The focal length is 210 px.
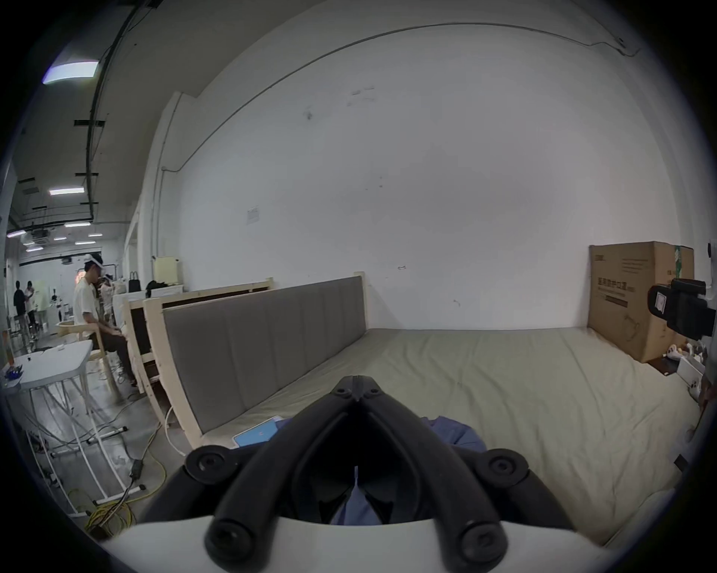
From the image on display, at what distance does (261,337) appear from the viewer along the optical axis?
0.623 m

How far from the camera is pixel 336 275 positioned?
1.508 metres

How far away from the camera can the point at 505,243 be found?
1.019m

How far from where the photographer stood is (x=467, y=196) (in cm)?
107.6

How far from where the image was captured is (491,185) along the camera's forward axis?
100.1 centimetres

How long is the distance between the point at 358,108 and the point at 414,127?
19.99 inches

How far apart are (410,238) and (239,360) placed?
1.113 metres

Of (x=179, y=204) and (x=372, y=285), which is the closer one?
(x=372, y=285)

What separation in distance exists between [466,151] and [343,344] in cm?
136.0

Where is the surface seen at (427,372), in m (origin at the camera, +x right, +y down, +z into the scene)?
(0.261, 0.321, 0.737)

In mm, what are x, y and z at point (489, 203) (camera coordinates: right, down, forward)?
(760, -492, 1025)

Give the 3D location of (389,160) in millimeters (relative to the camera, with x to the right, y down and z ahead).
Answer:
(202, -843, 1240)

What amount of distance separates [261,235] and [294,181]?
1.894ft

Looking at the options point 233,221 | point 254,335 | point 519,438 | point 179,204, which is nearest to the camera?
point 519,438

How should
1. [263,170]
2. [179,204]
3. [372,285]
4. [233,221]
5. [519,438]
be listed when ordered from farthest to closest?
[179,204], [233,221], [263,170], [372,285], [519,438]

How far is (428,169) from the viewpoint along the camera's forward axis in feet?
3.764

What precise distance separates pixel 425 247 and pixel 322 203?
813mm

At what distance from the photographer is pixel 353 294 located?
4.035 feet

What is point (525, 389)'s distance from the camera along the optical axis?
485mm

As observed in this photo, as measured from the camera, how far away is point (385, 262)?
134.8 centimetres

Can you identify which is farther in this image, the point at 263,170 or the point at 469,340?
the point at 263,170

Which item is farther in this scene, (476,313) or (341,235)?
(341,235)

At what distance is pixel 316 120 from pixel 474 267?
5.558ft
